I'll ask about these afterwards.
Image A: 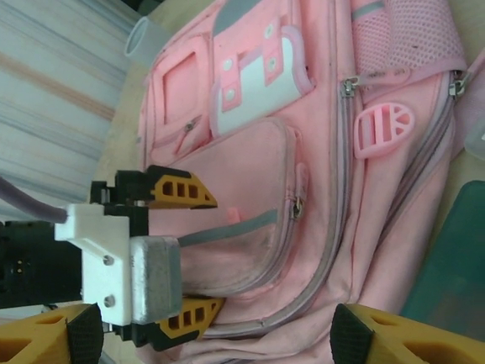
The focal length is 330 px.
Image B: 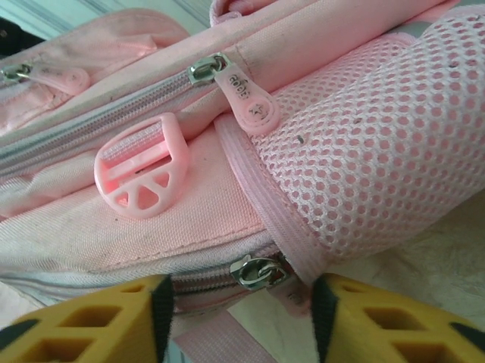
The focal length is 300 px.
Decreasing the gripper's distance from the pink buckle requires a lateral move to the left.
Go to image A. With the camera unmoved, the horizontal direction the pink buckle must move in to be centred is left.
